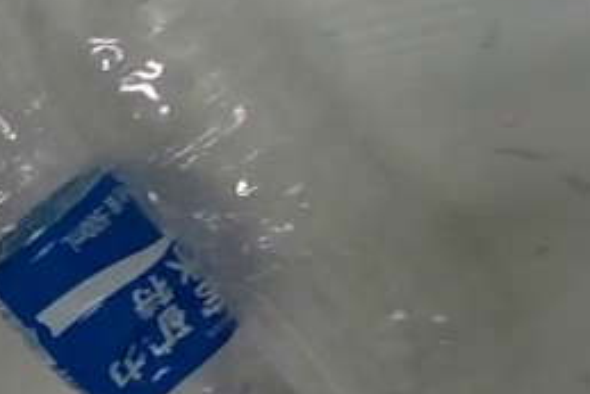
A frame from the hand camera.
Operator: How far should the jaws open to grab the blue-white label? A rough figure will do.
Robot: 70 millimeters
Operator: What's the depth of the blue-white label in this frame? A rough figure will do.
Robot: 273 millimeters
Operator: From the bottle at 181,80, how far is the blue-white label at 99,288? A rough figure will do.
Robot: 73 millimeters
